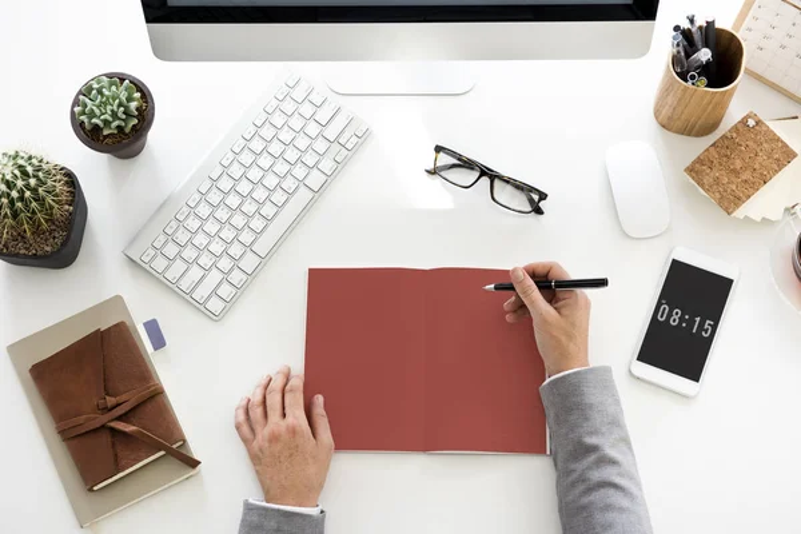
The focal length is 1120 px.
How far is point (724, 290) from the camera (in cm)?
126.0
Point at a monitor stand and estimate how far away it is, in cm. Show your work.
Location: (399, 78)
Edges: (325, 78), (474, 79)
Apparent size = √((474 − 325)² + (79 − 78)²) = 149 px
True size ≈ 18.0 cm
Distance = focal length × true size / apparent size = 1120 × 18.0 / 149 = 135.3 cm
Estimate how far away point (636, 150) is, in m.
1.30
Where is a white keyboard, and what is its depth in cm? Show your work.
Location: (248, 195)
Edges: (168, 283), (334, 102)
Apparent size = √((334 − 168)² + (283 − 102)²) = 246 px
True size ≈ 28.2 cm
Distance = focal length × true size / apparent size = 1120 × 28.2 / 246 = 128.4 cm
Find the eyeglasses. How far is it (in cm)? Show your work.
Location: (498, 182)
Edges: (434, 158), (544, 211)
Apparent size = √((544 − 434)² + (211 − 158)²) = 122 px
True size ≈ 14.1 cm
Distance = focal length × true size / apparent size = 1120 × 14.1 / 122 = 129.4 cm
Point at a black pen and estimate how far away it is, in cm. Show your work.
Location: (556, 285)
Edges: (483, 287), (608, 282)
Apparent size = √((608 − 483)² + (287 − 282)²) = 125 px
True size ≈ 13.3 cm
Distance = focal length × true size / apparent size = 1120 × 13.3 / 125 = 119.2 cm
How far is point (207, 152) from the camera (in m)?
1.31
